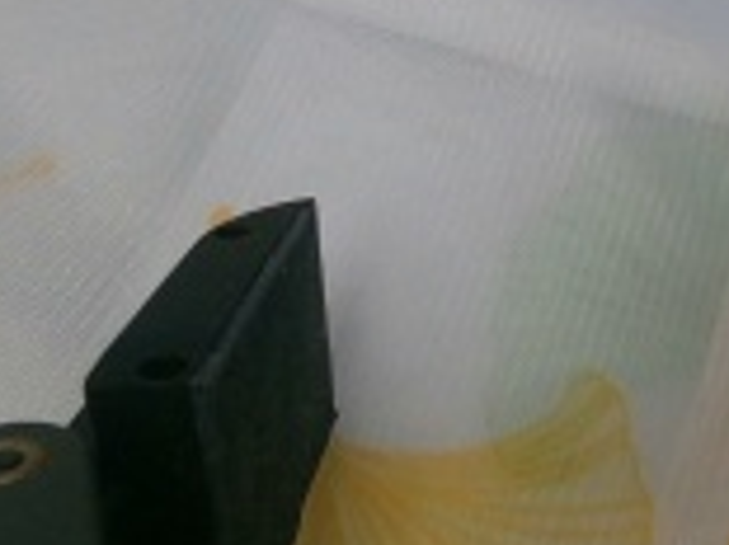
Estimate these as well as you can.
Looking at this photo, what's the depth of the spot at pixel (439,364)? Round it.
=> It's roughly 0.11m from the lens.
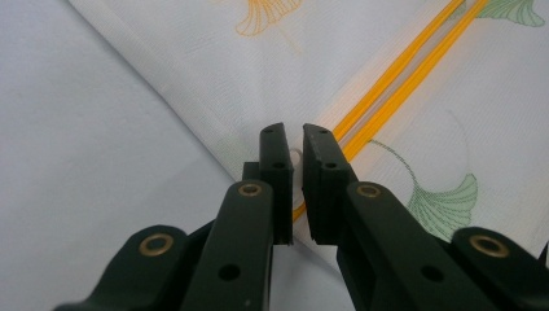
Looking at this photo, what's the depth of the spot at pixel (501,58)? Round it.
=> It's roughly 0.15m from the lens.
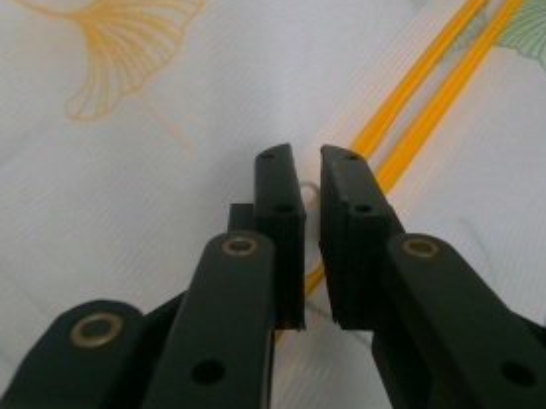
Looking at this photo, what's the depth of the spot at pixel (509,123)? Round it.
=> It's roughly 0.13m from the lens.
